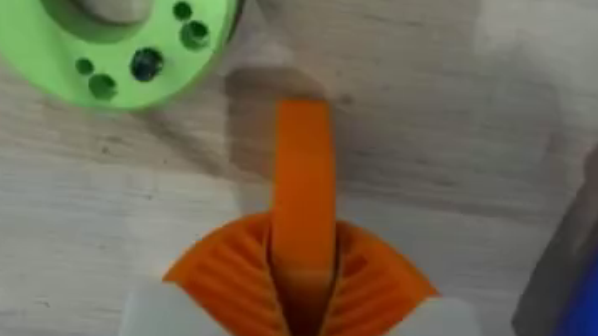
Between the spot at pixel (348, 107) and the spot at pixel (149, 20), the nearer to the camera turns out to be the spot at pixel (149, 20).
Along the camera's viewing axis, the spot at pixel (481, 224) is 26.3 centimeters out.
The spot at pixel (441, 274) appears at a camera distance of 27.6 centimeters.
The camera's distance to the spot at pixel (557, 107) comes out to 23.5 centimeters.
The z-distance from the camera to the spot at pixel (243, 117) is 24.0 centimeters.
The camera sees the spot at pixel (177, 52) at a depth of 20.6 centimeters.
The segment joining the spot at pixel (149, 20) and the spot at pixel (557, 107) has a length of 15.3 centimeters.
